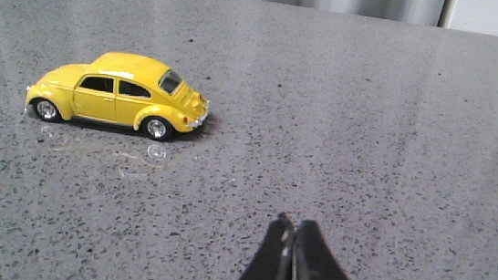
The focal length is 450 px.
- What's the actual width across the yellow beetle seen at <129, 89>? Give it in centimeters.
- To grasp the yellow beetle seen at <129, 89>, the gripper must open about 4.5 centimeters.
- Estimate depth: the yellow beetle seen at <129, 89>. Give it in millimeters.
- From the viewpoint of this photo, the yellow beetle seen at <129, 89> is 267 millimeters away.
